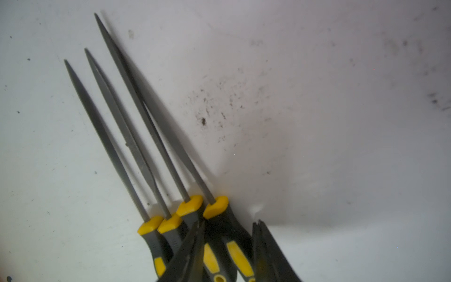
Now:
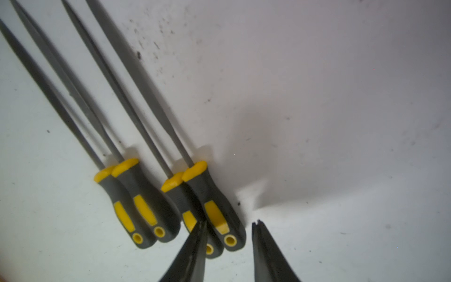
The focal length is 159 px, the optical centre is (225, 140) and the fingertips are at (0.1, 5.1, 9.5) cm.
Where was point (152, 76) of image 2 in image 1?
[208, 140]
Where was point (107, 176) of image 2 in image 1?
[152, 231]
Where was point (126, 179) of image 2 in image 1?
[172, 236]
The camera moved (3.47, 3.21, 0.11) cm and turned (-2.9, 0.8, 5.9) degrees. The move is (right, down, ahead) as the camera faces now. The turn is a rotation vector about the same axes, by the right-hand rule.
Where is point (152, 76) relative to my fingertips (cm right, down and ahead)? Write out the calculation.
In image 1: (208, 140)
Lens distortion: small
Without the rotation = (208, 140) rotated by (2.9, -0.8, -5.9) degrees = (205, 134)
Parallax in y = 134 - 76 = 58 px
Pixels from centre = 134 - 140 = -6 px
Depth = (focal length · move down - pixels from centre · move ahead) / parallax = (159 · 3.21 - (-6) · 0.11) / 58 = (510.39 - (-0.66)) / 58 = 511.05 / 58 = 8.8 cm
Right of the camera ≈ -4.1 cm
Down from the camera ≈ -3.3 cm
Offset = (right, down, depth) - fingertips = (-4.1, -3.3, 8.8) - (0.1, 5.1, 9.5) = (-4.2, -8.4, -0.7) cm
Would the fingertips close on that exact spot? no
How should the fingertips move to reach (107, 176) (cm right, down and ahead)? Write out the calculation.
In image 1: (152, 231)
Lens distortion: small
Without the rotation = (152, 231) rotated by (2.9, -0.8, -5.9) degrees = (161, 228)
Parallax in x = 161 - 107 = 54 px
Pixels from centre = 161 - 225 = -64 px
Depth = (focal length · move right - pixels from centre · move ahead) / parallax = (159 · 3.47 - (-64) · 0.11) / 54 = (551.73 - (-7.04)) / 54 = 558.77 / 54 = 10.3 cm
Right of the camera ≈ -7.7 cm
Down from the camera ≈ 2.2 cm
Offset = (right, down, depth) - fingertips = (-7.7, 2.2, 10.3) - (0.1, 5.1, 9.5) = (-7.8, -2.9, 0.8) cm
Would the fingertips close on that exact spot? no
